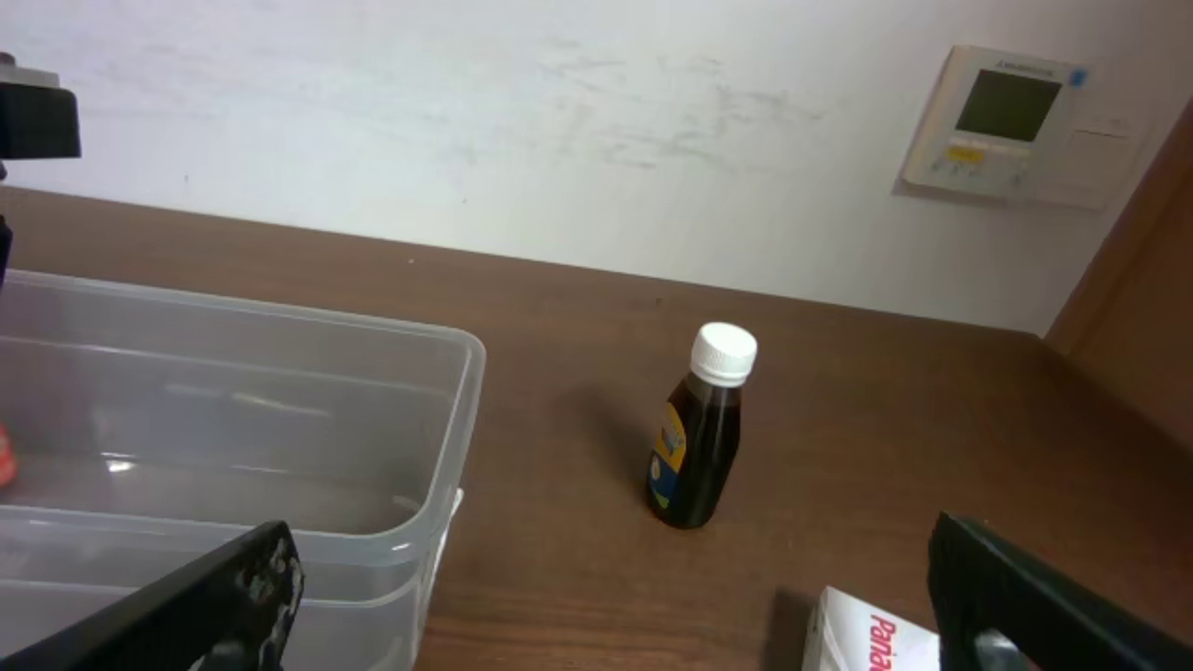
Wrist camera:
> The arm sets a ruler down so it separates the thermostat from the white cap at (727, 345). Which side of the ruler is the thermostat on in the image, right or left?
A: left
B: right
B
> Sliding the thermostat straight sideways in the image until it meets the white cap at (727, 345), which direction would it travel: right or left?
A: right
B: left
B
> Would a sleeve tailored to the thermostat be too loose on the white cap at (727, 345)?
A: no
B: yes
B
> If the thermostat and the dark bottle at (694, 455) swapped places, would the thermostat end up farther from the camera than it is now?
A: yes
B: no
B
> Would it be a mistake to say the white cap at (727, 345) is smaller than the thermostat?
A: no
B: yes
A
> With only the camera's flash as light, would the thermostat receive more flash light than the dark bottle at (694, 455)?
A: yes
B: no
B
